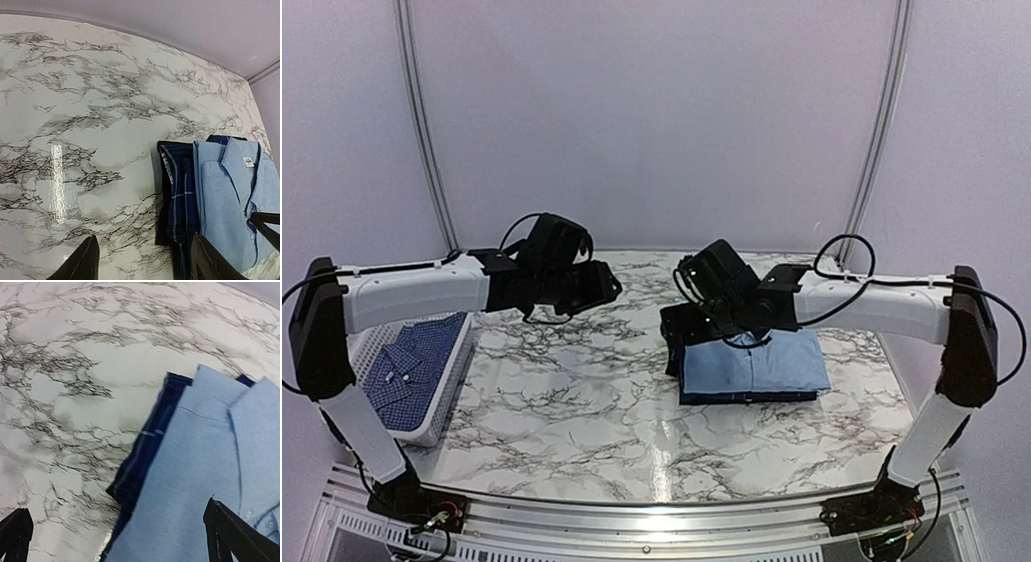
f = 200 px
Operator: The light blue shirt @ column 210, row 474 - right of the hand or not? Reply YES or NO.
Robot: YES.
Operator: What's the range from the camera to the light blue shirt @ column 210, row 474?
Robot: Approx. 0.136 m.
